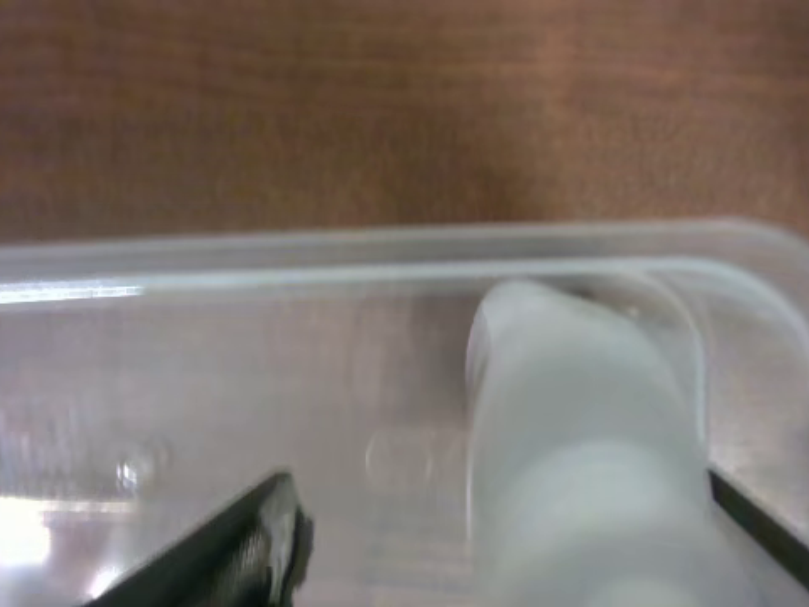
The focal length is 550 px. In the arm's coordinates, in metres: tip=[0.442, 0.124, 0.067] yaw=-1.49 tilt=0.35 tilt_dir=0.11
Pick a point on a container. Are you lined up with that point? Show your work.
Container: pixel (160, 368)
Spot straight below the gripper: (472, 396)
Offset right in the image ≈ -0.097 m
Offset up in the image ≈ 0.008 m
Image right, in the arm's axes = (cos(yaw), sin(yaw)) = (cos(-1.49), sin(-1.49)) = (0.081, -0.997)
Image up, in the arm's axes = (-sin(yaw), cos(yaw)) = (0.997, 0.081)
Move = offset right × image right + offset up × image up = -0.097 × (0.081, -0.997) + 0.008 × (0.997, 0.081) = (0.000, 0.097) m
Target = tip + move = (0.442, 0.124) + (0.000, 0.097) = (0.442, 0.221) m
Distance to move = √(0.000² + 0.097²) = 0.097 m
Lined up (within 0.02 m)? 0.097 ≥ 0.02, so no
